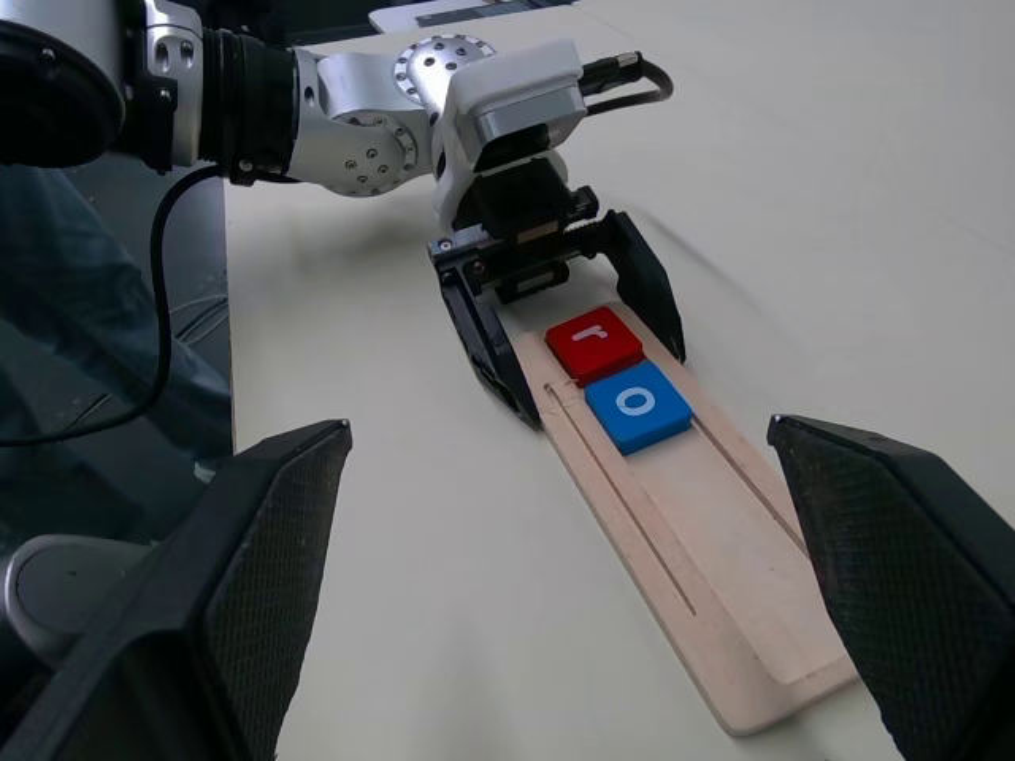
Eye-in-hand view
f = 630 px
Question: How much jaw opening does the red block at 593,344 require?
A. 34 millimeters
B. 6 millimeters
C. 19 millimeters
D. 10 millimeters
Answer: A

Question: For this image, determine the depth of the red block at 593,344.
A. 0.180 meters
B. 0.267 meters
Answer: B

